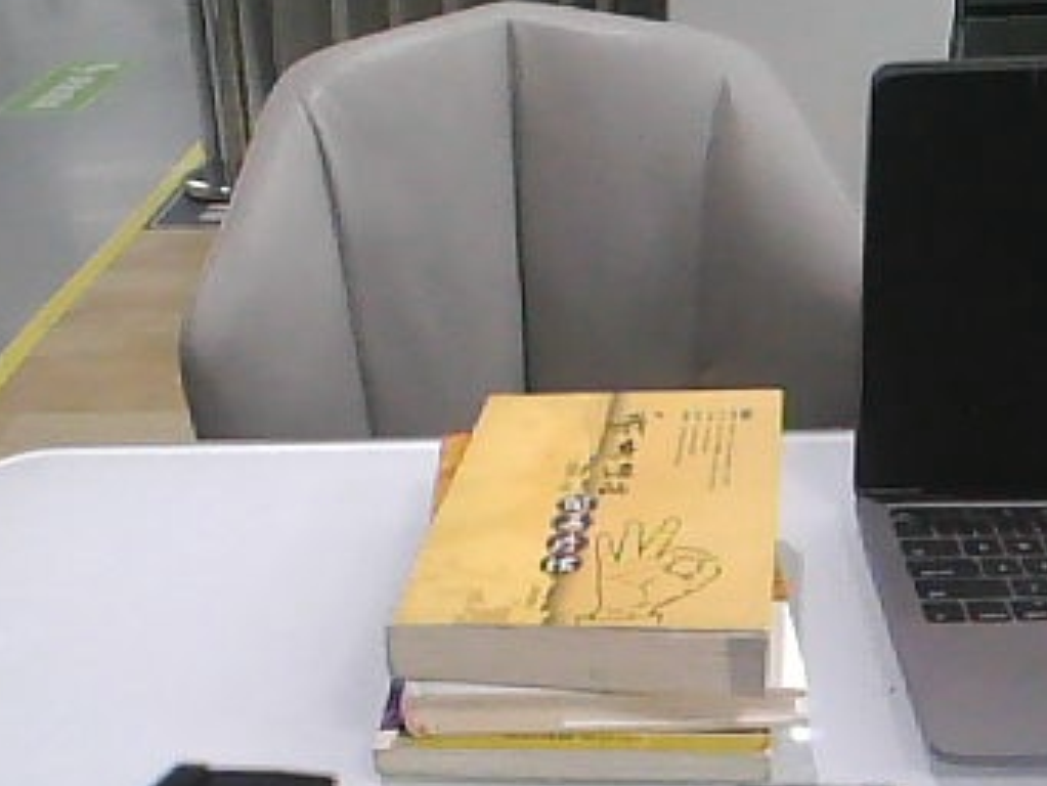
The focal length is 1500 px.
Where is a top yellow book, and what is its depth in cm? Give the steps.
Pixel: (606, 526)
Opposite edges: (432, 530), (776, 544)
Size in pixels = √((776 - 432)² + (544 - 530)²) = 344 px
Physical size ≈ 14.4 cm
Distance from the camera = focal length · physical size / size in pixels = 1500 · 14.4 / 344 = 62.8 cm
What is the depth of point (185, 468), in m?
0.834
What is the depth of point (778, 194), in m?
1.029
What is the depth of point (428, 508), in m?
0.784
